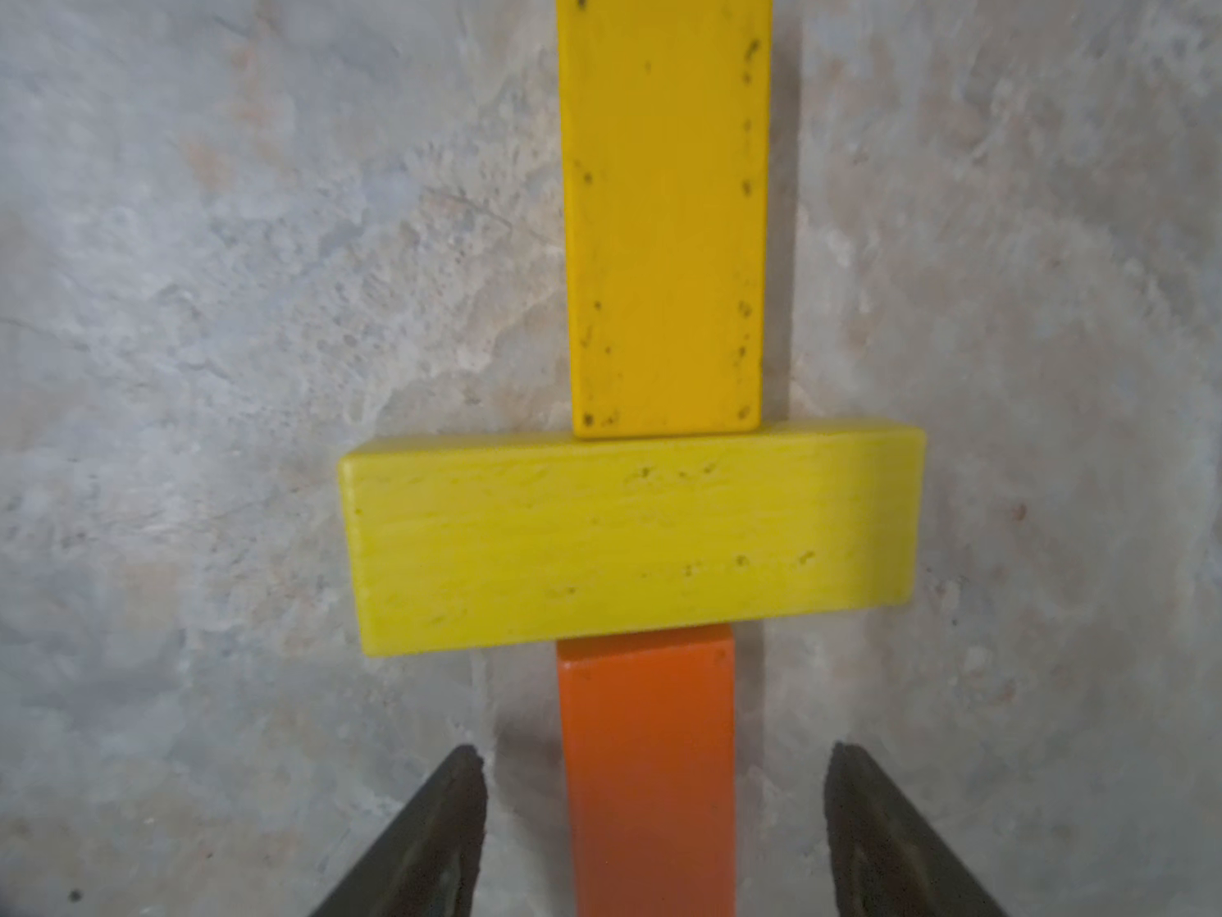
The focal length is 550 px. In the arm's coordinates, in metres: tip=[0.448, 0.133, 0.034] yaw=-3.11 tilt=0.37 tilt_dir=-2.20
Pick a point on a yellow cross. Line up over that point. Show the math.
Yellow cross: at (631, 528)
Spot straight below the gripper: (657, 769)
Error right in the picture ≈ -0.006 m
Error up in the picture ≈ 0.041 m
Picture right, in the arm's axes = (cos(yaw), sin(yaw)) = (cos(-3.11), sin(-3.11)) = (-1.000, -0.032)
Picture up, in the arm's axes = (-sin(yaw), cos(yaw)) = (0.032, -1.000)
Move = error right × picture right + error up × picture up = -0.006 × (-1.000, -0.032) + 0.041 × (0.032, -1.000) = (0.007, -0.041) m
Goal = tip + move = (0.448, 0.133) + (0.007, -0.041) = (0.455, 0.092) m
Distance to move = √(0.007² + (-0.041)²) = 0.042 m
Lined up already (within 0.02 m)? 0.042 ≥ 0.02, so no
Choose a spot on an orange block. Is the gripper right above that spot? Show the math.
Orange block: at (648, 750)
Spot straight below the gripper: (657, 769)
Error right in the picture ≈ -0.002 m
Error up in the picture ≈ 0.004 m
Picture right, in the arm's axes = (cos(yaw), sin(yaw)) = (cos(-3.11), sin(-3.11)) = (-1.000, -0.032)
Picture up, in the arm's axes = (-sin(yaw), cos(yaw)) = (0.032, -1.000)
Move = error right × picture right + error up × picture up = -0.002 × (-1.000, -0.032) + 0.004 × (0.032, -1.000) = (0.002, -0.004) m
Goal = tip + move = (0.448, 0.133) + (0.002, -0.004) = (0.450, 0.129) m
Distance to move = √(0.002² + (-0.004)²) = 0.004 m
Lined up (within 0.02 m)? 0.004 < 0.02, so yes
